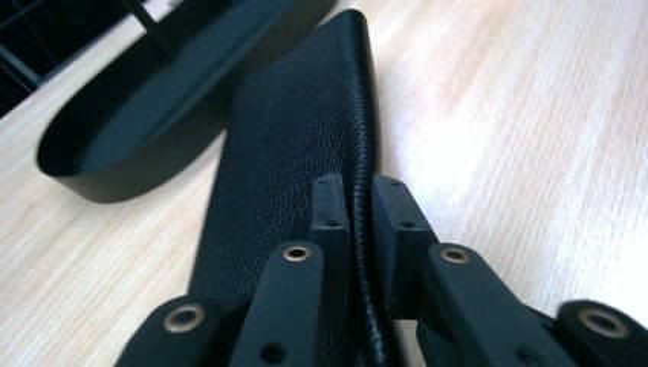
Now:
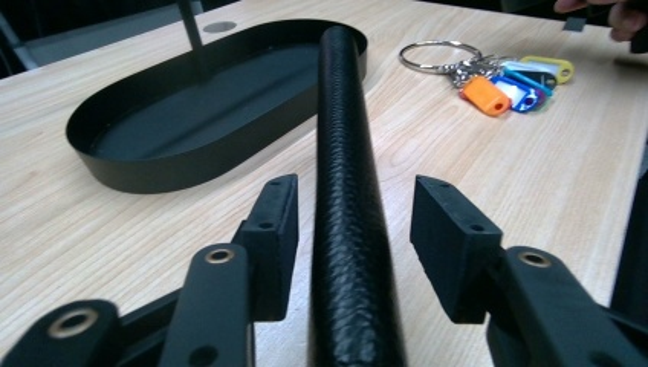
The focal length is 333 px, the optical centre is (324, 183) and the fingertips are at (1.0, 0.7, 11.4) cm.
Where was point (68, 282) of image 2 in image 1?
[66, 310]
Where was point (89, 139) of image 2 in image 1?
[71, 157]
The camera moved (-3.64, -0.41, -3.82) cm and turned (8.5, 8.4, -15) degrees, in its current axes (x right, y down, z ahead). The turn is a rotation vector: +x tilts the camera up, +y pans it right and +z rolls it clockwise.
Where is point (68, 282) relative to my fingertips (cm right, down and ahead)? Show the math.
Match in image 1: (66, 310)
Lens distortion: small
Corrected for the turn = (66, 310) rotated by (-8.5, -8.4, 15) degrees = (-81, 298)
Disparity in x = -81 - 68 = -149 px
Pixels from centre = -81 - 324 = -405 px
Depth = (focal length × move right - pixels from centre × move ahead) / disparity = (333 × (-3.64) - (-405) × (-3.82)) / (-149) = (-1212.12 - 1547.1) / (-149) = -2759.22 / (-149) = 18.5 cm
Right of the camera ≈ -14.4 cm
Down from the camera ≈ 5.5 cm
From the fingertips = (right, down, depth) - fingertips = (-14.4, 5.5, 18.5) - (1.0, 0.7, 11.4) = (-15.4, 4.8, 7.1) cm
Would closing now pinch that exact spot? no
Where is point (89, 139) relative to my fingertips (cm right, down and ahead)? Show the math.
Match in image 1: (71, 157)
Lens distortion: small
Corrected for the turn = (71, 157) rotated by (-8.5, -8.4, 15) degrees = (1, 127)
Disparity in x = 1 - 89 = -88 px
Pixels from centre = 1 - 324 = -323 px
Depth = (focal length × move right - pixels from centre × move ahead) / disparity = (333 × (-3.64) - (-323) × (-3.82)) / (-88) = (-1212.12 - 1233.86) / (-88) = -2445.98 / (-88) = 27.8 cm
Right of the camera ≈ -19.9 cm
Down from the camera ≈ -3.7 cm
From the fingertips = (right, down, depth) - fingertips = (-19.9, -3.7, 27.8) - (1.0, 0.7, 11.4) = (-20.9, -4.4, 16.4) cm
Would closing now pinch that exact spot? no
